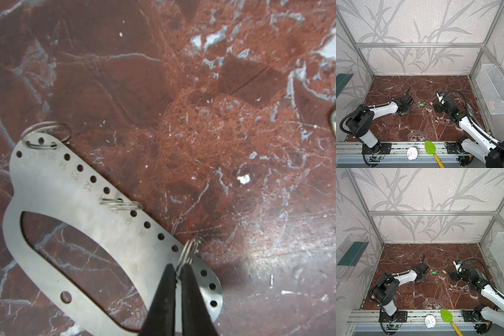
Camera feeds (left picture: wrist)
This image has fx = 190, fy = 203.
Between point 126,304 and point 270,59, the one more in the foreground is point 270,59.
The camera depth at point 171,111 is ten centimetres.
The z-distance from the camera to point 87,43 is eleven centimetres.
As far as I can tell, point 100,129 is eleven centimetres from the camera.
Point 229,295 sits eleven centimetres from the camera.
